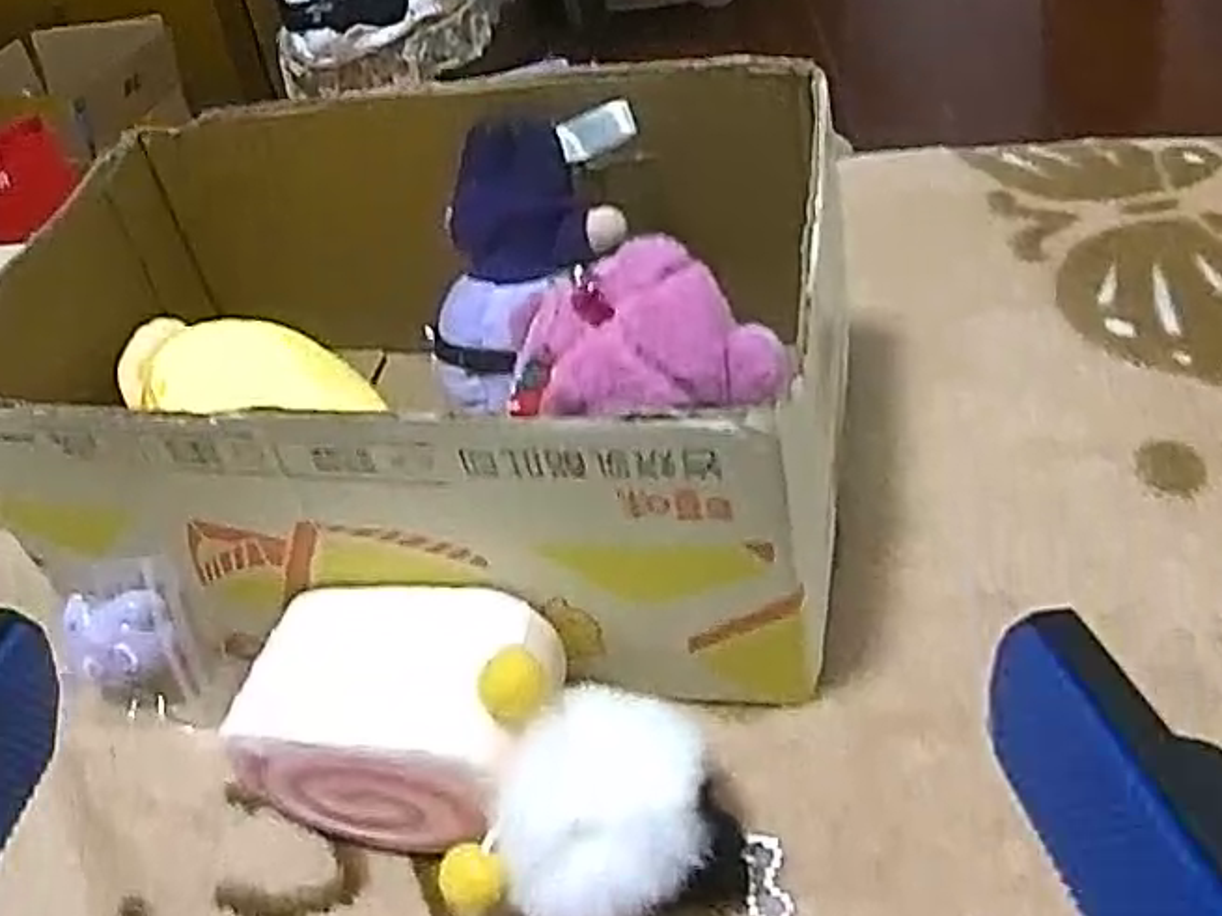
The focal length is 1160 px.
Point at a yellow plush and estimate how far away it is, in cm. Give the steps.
Position in the image: (241, 364)
Opposite edges: (116, 365), (351, 365)
Apparent size = 351 − 116 = 235 px
Physical size ≈ 7.7 cm
Distance from the camera = focal length × physical size ÷ apparent size = 1160 × 7.7 ÷ 235 = 38.0 cm
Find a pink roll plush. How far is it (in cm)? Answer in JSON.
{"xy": [374, 704], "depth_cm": 25.4}
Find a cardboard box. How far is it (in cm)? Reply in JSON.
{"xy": [454, 512], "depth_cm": 25.9}
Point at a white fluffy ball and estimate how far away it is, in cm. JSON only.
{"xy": [605, 819], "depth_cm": 22.5}
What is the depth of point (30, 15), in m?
1.538
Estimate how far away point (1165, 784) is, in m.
0.074
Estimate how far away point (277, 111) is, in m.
0.378
